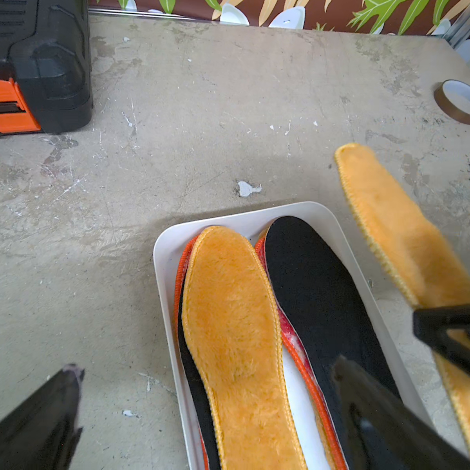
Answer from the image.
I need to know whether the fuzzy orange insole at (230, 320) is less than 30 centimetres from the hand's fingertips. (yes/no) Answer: yes
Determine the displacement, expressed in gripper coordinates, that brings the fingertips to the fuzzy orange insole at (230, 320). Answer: 1.4 centimetres to the right, 7.1 centimetres down, 9.9 centimetres forward
